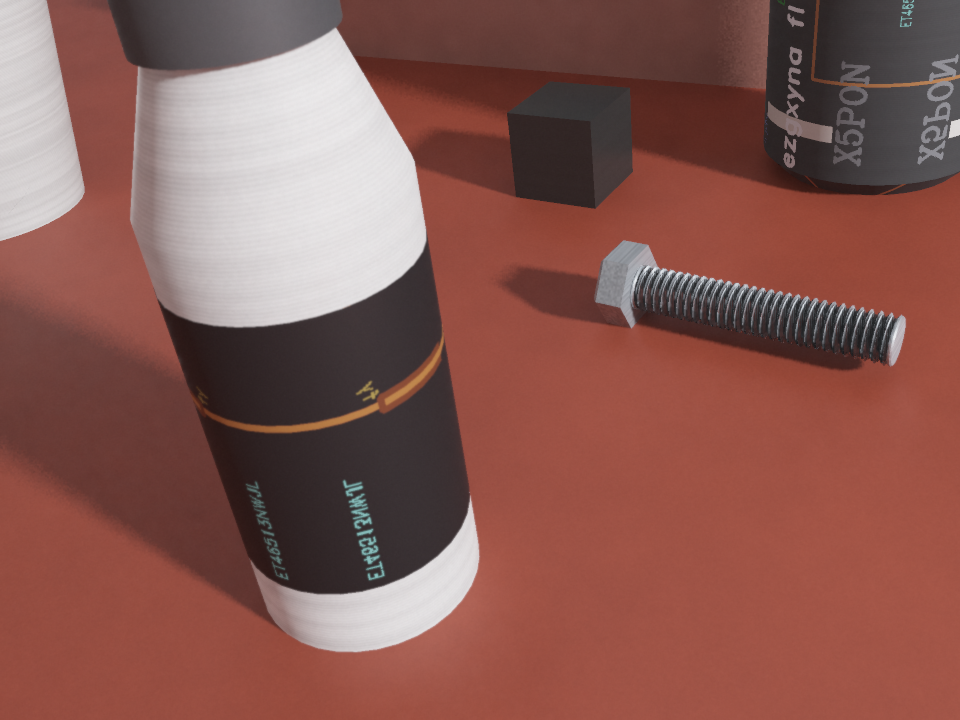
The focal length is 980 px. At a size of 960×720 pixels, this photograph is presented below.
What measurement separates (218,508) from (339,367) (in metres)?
0.085

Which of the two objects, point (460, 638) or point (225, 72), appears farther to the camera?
point (460, 638)

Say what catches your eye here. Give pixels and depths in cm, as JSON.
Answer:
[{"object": "bottle", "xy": [302, 312], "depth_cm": 13.7}]

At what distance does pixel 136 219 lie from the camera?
0.140 meters

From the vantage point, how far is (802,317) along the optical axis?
224 mm

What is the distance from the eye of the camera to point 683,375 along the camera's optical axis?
0.233 m

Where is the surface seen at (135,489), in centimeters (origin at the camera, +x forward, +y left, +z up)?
(22.2, 7.8, -2.9)

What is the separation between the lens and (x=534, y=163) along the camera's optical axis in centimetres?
31.3

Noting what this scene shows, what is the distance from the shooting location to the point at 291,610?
0.573 ft

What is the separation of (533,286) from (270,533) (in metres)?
0.132

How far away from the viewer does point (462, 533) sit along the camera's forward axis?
0.586 feet

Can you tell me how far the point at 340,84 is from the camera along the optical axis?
0.133m

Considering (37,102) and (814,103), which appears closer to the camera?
(814,103)

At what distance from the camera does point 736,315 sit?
0.233 metres

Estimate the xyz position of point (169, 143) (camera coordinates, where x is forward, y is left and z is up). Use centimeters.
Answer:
(13.0, 4.1, 2.9)

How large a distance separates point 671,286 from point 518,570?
3.46 inches

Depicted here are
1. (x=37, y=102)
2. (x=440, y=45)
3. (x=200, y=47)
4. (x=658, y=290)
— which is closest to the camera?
(x=200, y=47)
